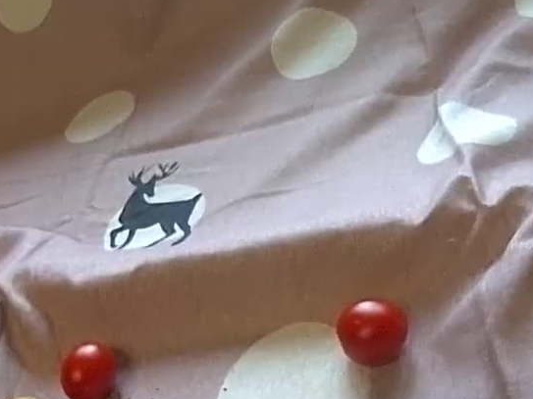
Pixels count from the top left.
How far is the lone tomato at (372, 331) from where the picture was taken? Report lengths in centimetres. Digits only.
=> 24.3
